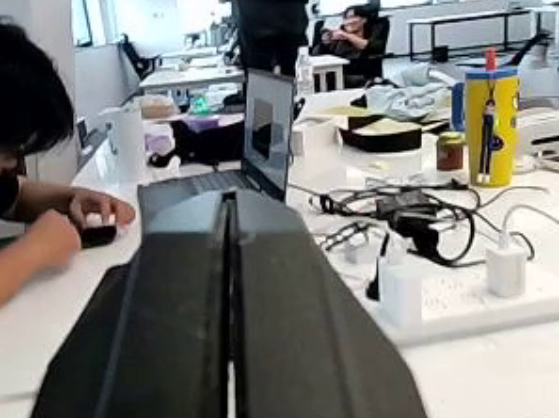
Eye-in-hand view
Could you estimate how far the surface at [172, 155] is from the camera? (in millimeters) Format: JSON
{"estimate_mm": 1381}

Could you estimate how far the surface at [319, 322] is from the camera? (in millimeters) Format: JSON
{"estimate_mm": 67}

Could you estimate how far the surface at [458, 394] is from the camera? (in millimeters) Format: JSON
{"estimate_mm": 528}

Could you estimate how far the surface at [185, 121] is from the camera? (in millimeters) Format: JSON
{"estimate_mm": 1447}

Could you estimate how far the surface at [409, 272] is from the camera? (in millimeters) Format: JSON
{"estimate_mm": 581}

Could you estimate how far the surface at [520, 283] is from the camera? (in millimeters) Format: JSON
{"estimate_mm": 631}

